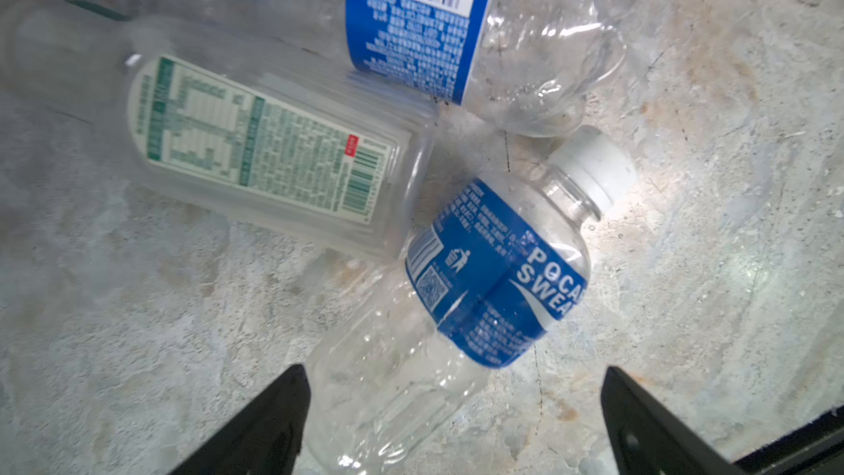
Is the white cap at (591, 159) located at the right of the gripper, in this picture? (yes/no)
yes

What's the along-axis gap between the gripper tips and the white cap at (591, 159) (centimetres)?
5.1 centimetres from the fingertips.

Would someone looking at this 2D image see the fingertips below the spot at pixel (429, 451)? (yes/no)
No.

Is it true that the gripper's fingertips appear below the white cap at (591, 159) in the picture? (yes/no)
Yes.

